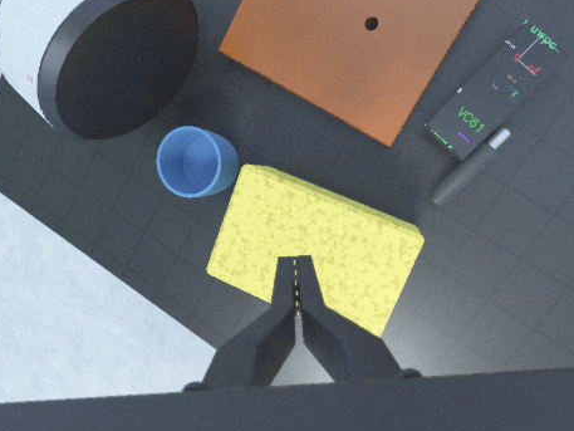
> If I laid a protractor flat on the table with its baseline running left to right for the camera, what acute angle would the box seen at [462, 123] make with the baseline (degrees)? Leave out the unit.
47
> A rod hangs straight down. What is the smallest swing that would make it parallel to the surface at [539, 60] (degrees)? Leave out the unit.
90
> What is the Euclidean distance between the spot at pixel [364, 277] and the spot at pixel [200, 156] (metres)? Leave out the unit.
0.114
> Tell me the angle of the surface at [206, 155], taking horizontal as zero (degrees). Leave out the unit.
0
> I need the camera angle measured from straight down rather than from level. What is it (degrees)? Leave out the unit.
15
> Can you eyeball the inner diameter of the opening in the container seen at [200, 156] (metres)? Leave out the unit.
0.032
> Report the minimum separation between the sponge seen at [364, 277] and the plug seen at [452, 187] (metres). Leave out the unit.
0.014
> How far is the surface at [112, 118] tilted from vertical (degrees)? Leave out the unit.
0
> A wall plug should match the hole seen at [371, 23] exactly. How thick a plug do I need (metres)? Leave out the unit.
0.006
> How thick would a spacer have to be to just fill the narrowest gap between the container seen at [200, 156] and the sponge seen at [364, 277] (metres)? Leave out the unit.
0.014
